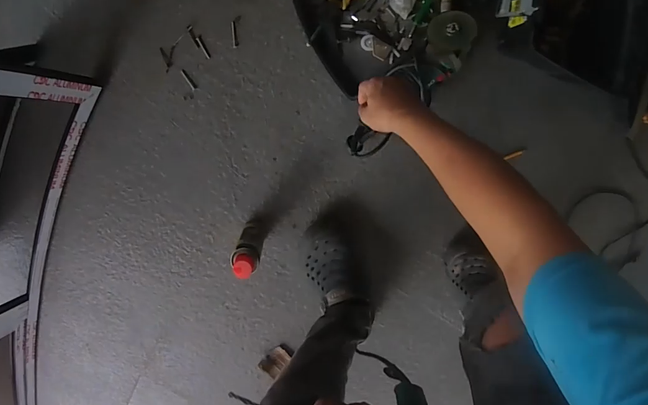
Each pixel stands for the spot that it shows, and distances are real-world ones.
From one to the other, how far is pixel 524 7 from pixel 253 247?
24.63 inches

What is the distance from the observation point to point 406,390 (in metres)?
0.50

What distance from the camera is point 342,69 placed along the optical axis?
0.69 metres

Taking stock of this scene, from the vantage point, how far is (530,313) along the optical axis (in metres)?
0.24

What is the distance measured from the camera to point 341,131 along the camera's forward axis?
2.426ft

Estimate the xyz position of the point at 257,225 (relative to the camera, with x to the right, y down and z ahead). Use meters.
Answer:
(-0.138, 0.045, 0.782)

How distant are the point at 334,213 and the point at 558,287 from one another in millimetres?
588

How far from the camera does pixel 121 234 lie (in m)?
0.78

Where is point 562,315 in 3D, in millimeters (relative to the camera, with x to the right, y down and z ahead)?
(154, 75, 206)

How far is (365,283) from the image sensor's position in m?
0.83

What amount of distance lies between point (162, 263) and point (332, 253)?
392 mm

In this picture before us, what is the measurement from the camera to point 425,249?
32.31 inches

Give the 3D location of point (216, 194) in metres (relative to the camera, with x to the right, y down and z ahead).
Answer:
(-0.222, -0.019, 0.763)

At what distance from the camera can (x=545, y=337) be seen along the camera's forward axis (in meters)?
0.22

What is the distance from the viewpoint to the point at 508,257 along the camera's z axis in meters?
0.28

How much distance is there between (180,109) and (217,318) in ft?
1.52
